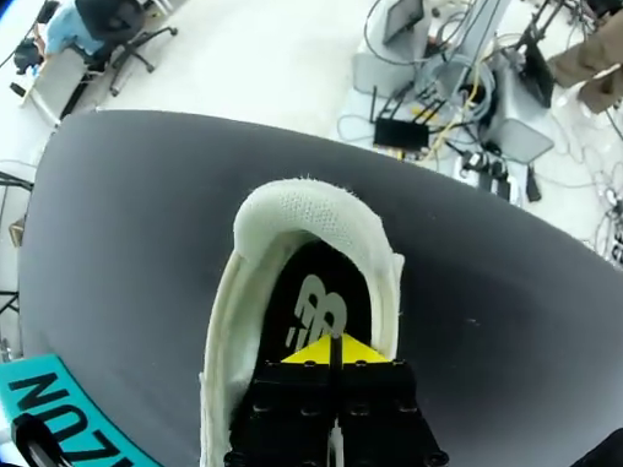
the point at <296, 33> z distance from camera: 115.9 cm
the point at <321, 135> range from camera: 99.7 cm
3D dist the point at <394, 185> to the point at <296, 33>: 148.8 cm
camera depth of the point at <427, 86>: 74.9 cm
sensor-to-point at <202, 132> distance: 21.6 cm
